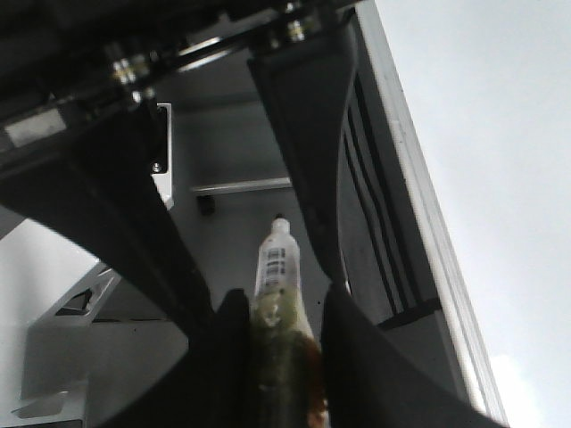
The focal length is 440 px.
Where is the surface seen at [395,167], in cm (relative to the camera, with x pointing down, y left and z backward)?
(-3.3, -9.3, -38.1)

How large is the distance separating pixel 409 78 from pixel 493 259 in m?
0.173

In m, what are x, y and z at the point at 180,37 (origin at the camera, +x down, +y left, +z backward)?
(-0.039, 0.025, -0.103)

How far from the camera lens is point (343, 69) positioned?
94 millimetres

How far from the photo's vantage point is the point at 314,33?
0.299 feet

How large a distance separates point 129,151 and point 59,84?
1.05 inches

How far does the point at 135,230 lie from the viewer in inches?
4.19

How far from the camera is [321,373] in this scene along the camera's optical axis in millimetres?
98

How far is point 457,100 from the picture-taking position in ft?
1.180

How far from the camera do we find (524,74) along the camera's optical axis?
335 mm

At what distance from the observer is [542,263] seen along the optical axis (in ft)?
0.981

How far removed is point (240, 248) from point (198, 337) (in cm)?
116.2

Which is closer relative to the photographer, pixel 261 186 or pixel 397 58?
pixel 397 58

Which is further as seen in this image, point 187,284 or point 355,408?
point 187,284

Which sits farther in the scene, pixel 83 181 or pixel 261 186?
pixel 261 186

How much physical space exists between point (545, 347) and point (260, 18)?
29.0cm

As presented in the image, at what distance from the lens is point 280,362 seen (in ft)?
0.292
